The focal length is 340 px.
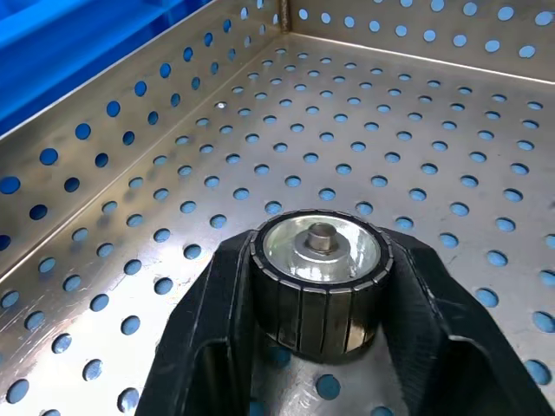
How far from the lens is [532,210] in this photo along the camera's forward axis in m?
0.130

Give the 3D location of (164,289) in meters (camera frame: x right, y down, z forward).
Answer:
(-0.039, 0.028, 0.125)

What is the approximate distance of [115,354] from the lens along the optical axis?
110 mm

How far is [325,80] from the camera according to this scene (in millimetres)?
200

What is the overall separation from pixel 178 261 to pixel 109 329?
0.033 m

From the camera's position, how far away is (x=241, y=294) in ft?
0.225

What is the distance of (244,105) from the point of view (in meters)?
0.192

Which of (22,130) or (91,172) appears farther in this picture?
(91,172)

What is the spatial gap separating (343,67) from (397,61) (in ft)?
0.106

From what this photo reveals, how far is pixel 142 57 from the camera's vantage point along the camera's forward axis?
5.98 inches

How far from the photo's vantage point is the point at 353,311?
7.7 cm

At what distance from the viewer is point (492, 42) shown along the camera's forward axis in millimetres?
180

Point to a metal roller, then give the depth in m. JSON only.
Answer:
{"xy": [320, 281], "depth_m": 0.077}

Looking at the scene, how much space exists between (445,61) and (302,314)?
189mm

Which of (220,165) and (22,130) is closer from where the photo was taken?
(22,130)

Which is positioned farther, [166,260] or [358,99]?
[358,99]

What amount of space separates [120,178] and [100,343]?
0.079 meters

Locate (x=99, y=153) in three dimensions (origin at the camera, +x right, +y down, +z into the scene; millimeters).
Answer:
(-76, -26, 149)
